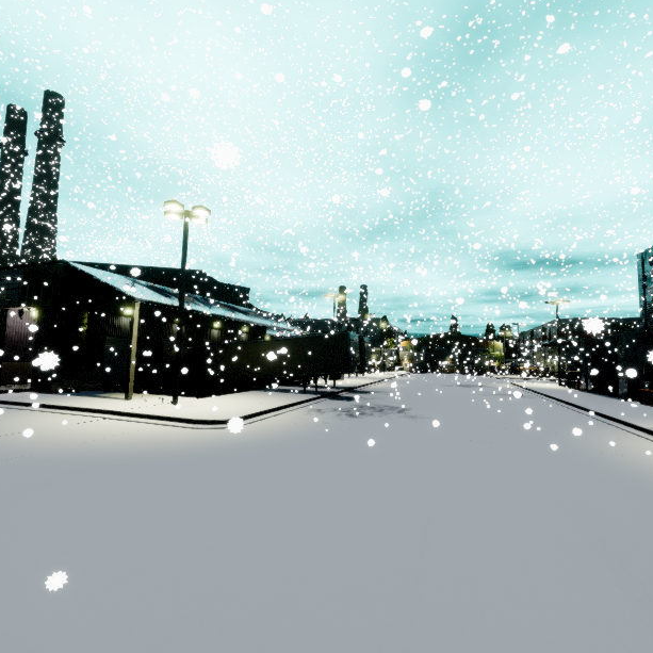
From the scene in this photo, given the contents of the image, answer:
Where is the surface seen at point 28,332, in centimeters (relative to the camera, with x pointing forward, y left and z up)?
(2308, 2030, -49)

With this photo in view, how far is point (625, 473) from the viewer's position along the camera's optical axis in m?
8.62

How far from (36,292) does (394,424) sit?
74.7 ft

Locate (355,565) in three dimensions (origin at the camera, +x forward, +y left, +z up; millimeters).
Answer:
(4434, -375, -3137)

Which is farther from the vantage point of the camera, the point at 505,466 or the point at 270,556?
the point at 505,466

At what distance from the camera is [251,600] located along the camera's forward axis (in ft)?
12.3

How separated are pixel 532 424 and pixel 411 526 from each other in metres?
12.6

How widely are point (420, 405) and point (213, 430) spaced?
13.2 meters

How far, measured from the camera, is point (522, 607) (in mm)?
3744

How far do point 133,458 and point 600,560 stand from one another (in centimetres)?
969

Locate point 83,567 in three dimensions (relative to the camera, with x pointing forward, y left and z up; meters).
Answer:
(4.24, 3.06, -3.04)

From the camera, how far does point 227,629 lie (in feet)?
10.9

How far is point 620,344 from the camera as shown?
25001 mm

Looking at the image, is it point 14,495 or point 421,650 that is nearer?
point 421,650

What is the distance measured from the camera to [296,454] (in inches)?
376

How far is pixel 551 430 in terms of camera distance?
45.8 ft

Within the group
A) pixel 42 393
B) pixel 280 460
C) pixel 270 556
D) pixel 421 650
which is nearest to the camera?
pixel 421 650

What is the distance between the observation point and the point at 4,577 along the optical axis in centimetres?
400

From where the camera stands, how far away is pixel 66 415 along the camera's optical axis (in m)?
14.4

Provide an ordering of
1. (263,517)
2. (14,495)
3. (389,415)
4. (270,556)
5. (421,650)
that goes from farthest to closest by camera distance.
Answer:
(389,415), (14,495), (263,517), (270,556), (421,650)

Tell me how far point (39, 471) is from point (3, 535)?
127 inches

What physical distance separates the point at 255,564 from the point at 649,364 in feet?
100
